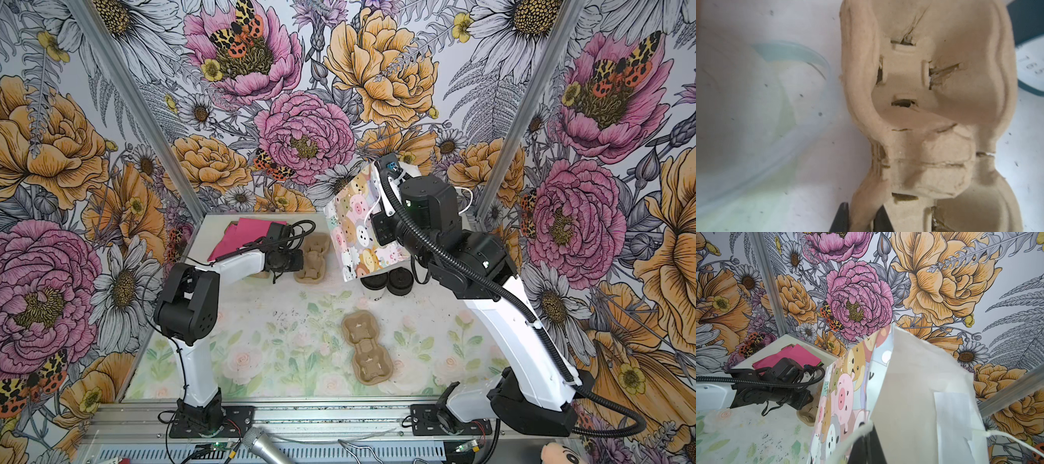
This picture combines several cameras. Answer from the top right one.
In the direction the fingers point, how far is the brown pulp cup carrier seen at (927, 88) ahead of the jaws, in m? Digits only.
0.063
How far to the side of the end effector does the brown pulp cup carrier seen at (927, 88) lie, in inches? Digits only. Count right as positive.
+2.0
